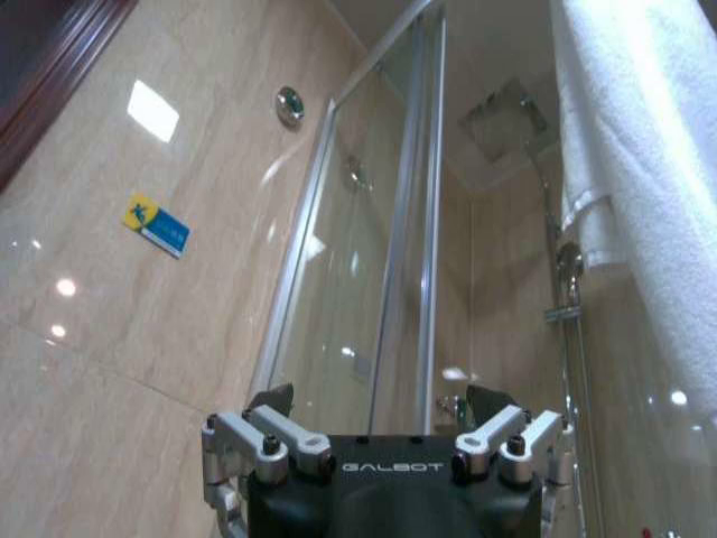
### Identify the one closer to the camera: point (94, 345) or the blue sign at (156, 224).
point (94, 345)

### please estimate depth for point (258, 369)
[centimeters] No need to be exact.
83 centimeters

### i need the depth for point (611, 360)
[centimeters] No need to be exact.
106 centimeters

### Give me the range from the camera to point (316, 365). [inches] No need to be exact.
30 inches

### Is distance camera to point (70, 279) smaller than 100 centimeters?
yes

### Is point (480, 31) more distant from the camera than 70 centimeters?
yes

